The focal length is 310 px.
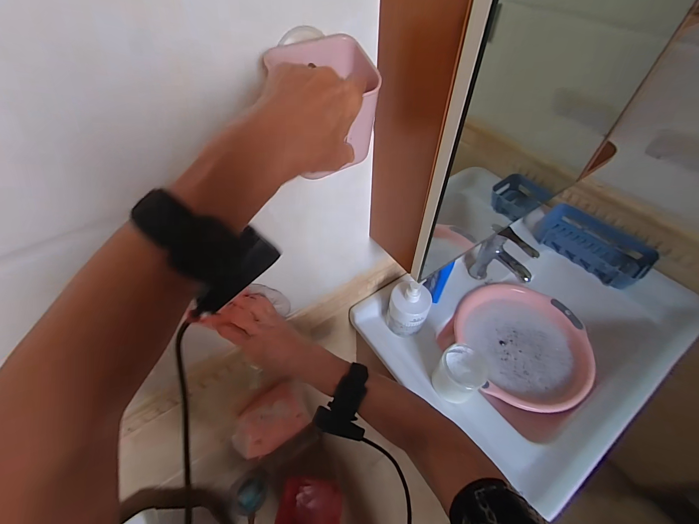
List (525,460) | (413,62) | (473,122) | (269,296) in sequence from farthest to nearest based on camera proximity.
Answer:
(473,122) → (525,460) → (269,296) → (413,62)

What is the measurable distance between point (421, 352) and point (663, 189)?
755 mm

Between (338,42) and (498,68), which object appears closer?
(338,42)

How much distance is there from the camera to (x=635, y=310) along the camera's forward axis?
2.746 ft

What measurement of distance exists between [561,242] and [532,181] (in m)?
0.256

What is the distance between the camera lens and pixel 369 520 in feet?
3.623

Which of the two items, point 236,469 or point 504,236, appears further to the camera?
point 236,469

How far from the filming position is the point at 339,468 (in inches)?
45.32

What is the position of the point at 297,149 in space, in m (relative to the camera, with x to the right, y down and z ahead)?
(-0.035, -0.075, 0.208)

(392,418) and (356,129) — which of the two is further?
(392,418)

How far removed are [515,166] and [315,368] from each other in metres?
1.035

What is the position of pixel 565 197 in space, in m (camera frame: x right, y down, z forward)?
(0.685, -0.206, 0.981)

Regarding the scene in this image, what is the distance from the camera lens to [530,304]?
80.0 centimetres

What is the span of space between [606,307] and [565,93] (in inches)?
24.30

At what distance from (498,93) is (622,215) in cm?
55.9

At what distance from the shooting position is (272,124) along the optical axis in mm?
200

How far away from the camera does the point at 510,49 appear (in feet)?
3.257

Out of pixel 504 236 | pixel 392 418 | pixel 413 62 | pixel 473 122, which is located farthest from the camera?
pixel 473 122

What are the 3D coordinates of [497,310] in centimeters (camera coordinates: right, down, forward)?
(39.7, 13.0, 82.9)

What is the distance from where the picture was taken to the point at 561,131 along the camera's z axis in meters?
0.911

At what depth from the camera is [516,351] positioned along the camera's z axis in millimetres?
742

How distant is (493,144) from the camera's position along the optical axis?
1.160 m

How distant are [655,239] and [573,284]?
0.239m
